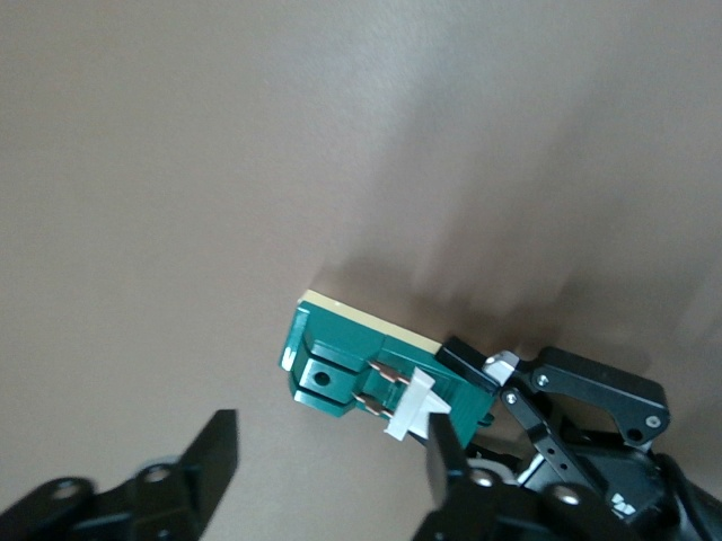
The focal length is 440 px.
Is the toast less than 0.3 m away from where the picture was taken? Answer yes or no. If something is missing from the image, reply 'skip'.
skip
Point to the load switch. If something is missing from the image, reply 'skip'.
(355, 366)
